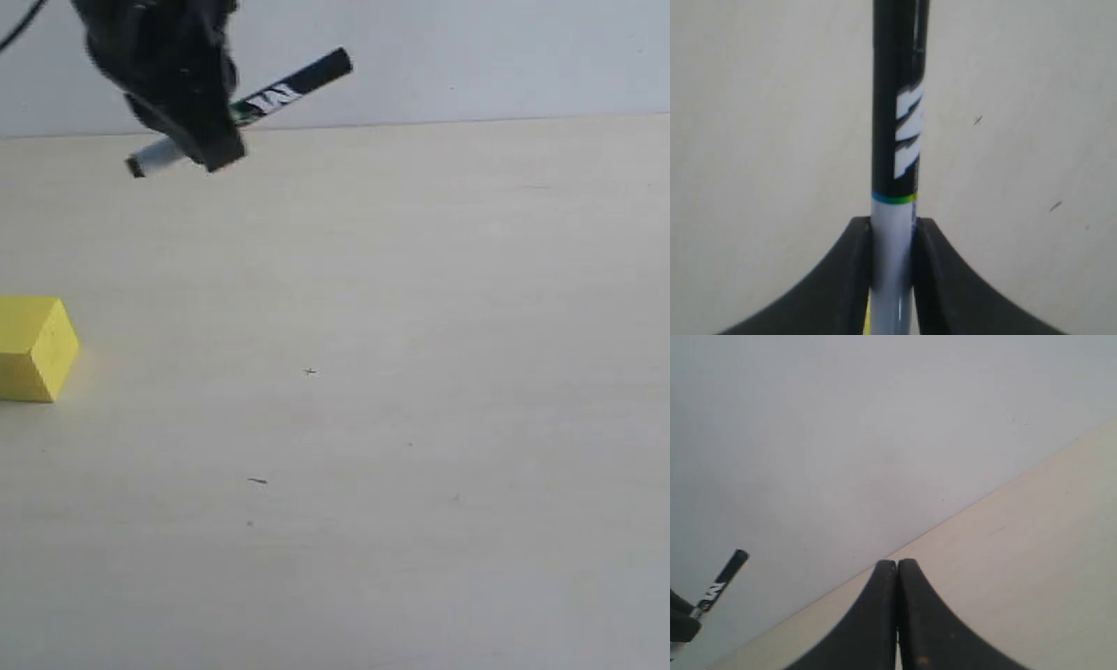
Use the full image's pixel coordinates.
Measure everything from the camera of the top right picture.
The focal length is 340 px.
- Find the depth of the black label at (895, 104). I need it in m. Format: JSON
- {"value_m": 0.088}
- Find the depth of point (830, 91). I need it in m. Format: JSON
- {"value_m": 0.358}
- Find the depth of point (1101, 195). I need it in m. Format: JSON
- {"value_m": 0.301}
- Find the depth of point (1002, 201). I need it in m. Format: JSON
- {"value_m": 0.323}
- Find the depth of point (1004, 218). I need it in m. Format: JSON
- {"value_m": 0.324}
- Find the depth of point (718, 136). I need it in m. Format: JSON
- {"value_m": 0.400}
